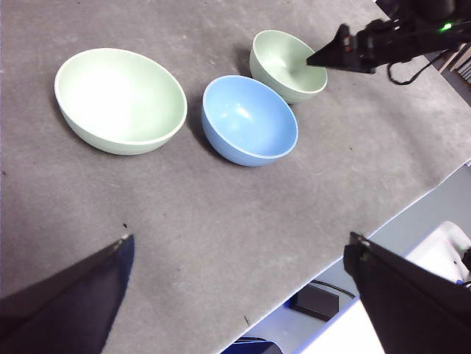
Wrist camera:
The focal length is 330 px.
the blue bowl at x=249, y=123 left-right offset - Right: 12 mm
